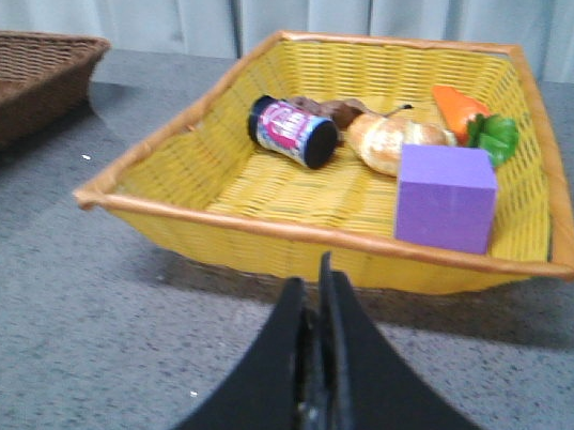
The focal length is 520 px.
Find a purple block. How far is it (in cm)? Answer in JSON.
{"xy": [446, 183], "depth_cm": 33.1}
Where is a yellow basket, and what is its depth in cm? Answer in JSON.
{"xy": [214, 197], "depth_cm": 42.9}
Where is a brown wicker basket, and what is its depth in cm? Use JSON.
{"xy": [26, 63], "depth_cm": 65.8}
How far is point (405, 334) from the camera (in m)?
0.317
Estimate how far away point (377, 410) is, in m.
0.067
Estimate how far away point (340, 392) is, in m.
0.072
